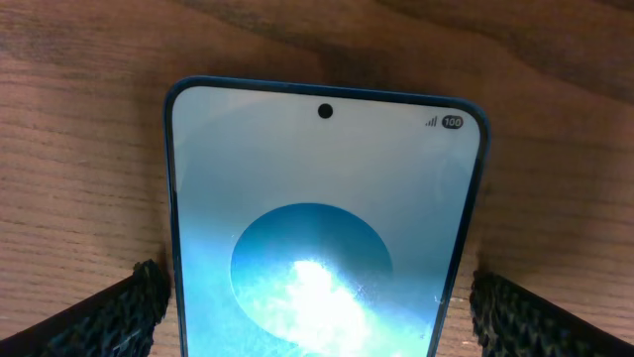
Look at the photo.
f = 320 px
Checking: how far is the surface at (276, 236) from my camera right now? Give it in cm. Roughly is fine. 8
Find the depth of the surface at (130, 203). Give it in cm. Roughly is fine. 9
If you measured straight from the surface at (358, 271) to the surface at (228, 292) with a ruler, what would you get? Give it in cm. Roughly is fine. 4
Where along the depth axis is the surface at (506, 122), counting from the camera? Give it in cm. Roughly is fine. 8
